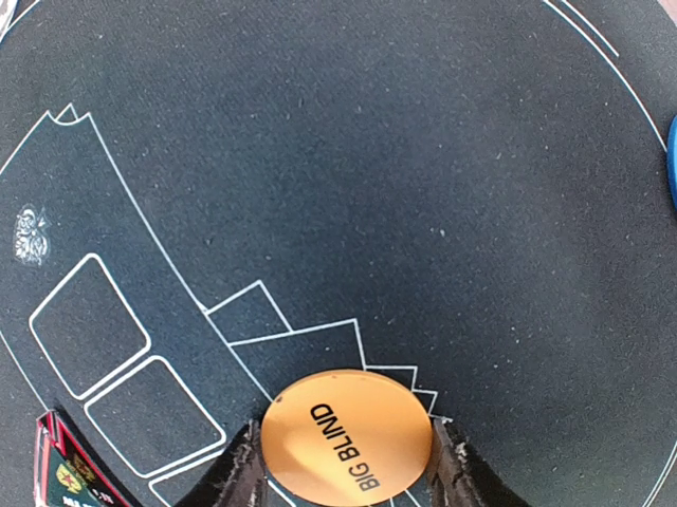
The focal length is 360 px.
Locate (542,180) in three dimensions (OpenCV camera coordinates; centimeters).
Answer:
(5.3, -1.9, 8.5)

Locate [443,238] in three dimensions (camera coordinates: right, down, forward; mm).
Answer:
(25, -3, 87)

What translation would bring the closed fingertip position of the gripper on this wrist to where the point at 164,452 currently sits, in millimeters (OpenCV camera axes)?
(-60, 11, 2)

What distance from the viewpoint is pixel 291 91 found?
8.3 centimetres

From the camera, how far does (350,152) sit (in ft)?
0.277

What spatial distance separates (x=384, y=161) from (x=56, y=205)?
3.88 inches

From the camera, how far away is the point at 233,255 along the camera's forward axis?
0.285 feet

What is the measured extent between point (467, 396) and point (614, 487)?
0.099 m

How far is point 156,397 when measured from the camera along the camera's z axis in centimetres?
9.1

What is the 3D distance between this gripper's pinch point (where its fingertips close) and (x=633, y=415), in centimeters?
10.7

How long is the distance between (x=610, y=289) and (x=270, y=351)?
102mm

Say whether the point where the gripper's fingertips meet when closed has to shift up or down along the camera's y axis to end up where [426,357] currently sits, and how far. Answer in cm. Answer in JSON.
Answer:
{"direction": "up", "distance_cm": 2.7}

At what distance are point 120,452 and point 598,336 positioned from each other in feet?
0.533

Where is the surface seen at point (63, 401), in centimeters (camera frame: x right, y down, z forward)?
(-9.9, 5.3, 9.2)

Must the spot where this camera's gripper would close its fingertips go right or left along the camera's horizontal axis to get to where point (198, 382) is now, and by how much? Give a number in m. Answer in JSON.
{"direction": "left", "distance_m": 0.042}

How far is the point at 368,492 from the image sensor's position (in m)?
0.089

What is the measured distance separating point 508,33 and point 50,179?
14.3 centimetres

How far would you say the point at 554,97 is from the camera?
82mm

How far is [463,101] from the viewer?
83mm

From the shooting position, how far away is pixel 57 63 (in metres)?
0.080

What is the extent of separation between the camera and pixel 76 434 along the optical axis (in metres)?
0.094

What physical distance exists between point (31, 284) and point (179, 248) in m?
0.063
